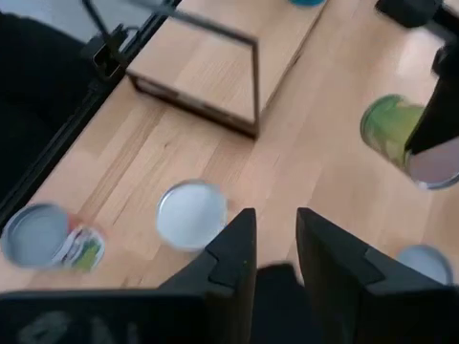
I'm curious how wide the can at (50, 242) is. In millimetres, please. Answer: approx. 61 millimetres
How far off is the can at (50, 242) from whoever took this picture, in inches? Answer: approx. 11.9 inches
